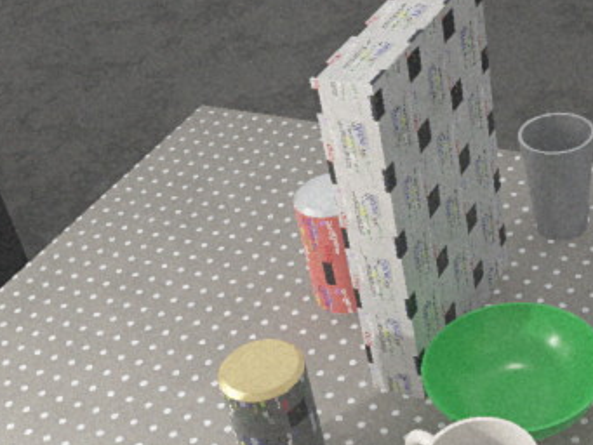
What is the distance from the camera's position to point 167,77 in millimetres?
2892

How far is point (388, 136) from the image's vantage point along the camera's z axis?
817mm

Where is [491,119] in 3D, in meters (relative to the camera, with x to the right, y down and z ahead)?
(0.170, -0.090, 0.982)

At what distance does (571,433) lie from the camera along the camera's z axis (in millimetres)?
896

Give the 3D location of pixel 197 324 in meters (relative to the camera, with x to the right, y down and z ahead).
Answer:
(-0.095, 0.098, 1.099)

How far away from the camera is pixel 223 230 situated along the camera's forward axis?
3.997 feet

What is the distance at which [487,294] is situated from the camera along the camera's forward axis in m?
1.05

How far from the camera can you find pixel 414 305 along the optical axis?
2.972 feet

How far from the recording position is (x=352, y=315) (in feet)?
3.50

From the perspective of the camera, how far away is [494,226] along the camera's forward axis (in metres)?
1.03

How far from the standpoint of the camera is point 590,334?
920 millimetres
